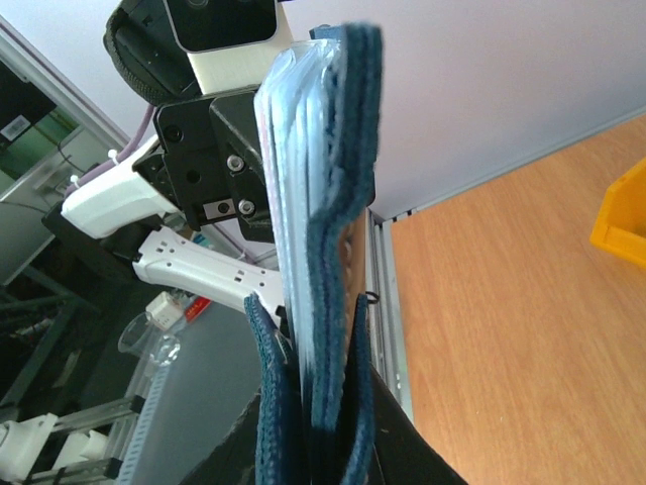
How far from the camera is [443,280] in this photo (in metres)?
0.56

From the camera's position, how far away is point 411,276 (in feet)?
1.98

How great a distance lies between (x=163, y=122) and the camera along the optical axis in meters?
0.17

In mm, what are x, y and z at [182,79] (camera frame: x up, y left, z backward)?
(94, 81, -231)

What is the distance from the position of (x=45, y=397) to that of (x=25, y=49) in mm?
3318

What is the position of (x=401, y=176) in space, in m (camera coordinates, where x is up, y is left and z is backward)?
(0.116, -0.149, -0.730)

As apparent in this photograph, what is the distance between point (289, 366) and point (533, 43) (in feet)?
2.13

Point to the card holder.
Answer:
[333,182]

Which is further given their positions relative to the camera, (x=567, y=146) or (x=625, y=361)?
(x=567, y=146)

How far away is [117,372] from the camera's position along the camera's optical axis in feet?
8.80

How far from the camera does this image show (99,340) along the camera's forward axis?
318.1cm

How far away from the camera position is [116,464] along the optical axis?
69.3cm

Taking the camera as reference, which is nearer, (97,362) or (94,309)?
(97,362)

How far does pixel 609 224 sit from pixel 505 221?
0.15 meters

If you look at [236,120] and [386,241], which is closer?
[236,120]

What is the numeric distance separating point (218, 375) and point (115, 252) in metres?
0.34

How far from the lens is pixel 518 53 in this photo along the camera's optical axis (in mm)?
570

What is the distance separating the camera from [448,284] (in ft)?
1.82
